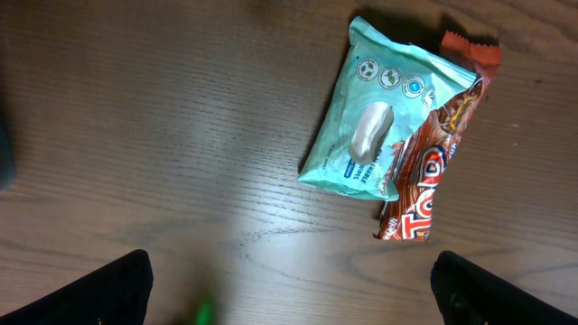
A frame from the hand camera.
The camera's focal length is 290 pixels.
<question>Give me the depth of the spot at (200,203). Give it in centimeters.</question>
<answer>It's 26.2 centimeters away.</answer>
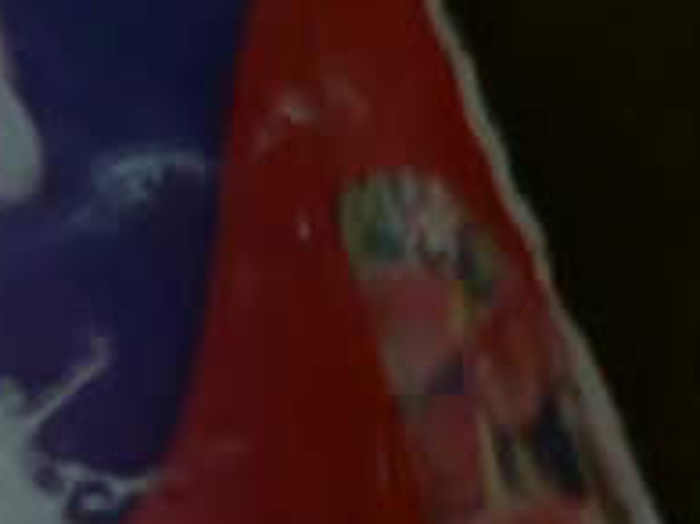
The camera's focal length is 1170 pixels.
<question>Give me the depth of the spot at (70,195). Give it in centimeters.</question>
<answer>It's 8.1 centimeters away.</answer>
